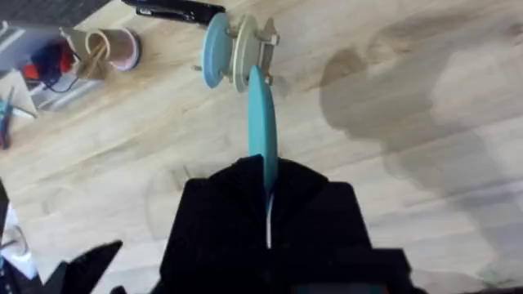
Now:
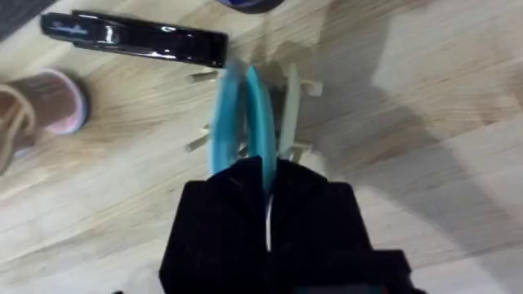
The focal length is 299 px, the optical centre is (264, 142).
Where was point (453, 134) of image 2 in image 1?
[356, 70]
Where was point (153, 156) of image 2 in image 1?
[175, 86]
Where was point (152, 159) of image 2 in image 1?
[175, 88]
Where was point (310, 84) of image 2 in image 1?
[269, 36]
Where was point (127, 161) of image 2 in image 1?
[159, 90]
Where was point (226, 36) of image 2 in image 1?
[224, 8]
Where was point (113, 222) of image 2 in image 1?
[146, 134]
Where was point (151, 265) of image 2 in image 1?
[166, 166]
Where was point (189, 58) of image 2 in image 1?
[201, 19]
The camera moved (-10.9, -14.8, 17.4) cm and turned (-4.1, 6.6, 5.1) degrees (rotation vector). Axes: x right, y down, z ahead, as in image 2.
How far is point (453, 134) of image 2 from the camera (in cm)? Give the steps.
Match in image 1: (356, 70)
Lens distortion: small
With the camera's turn undone = (356, 70) rotated by (4.1, -6.6, -5.1) degrees = (313, 43)
Disparity in x = 313 - 453 = -140 px
Pixels from centre = 313 - 264 = 49 px
Depth = (focal length * move right - pixels from centre * move ahead) / disparity = (299 * (-10.9) - 49 * 17.4) / (-140) = (-3259.1 - 852.6) / (-140) = -4111.7 / (-140) = 29.4 cm
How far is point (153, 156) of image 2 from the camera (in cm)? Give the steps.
Match in image 1: (175, 86)
Lens distortion: small
With the camera's turn undone = (175, 86) rotated by (4.1, -6.6, -5.1) degrees = (128, 71)
Disparity in y = 71 - 156 = -85 px
Pixels from centre = 71 - 142 = -71 px
Depth = (focal length * move down - pixels from centre * move ahead) / disparity = (299 * (-14.8) - (-71) * 17.4) / (-85) = (-4425.2 - (-1235.4)) / (-85) = -3189.8 / (-85) = 37.5 cm
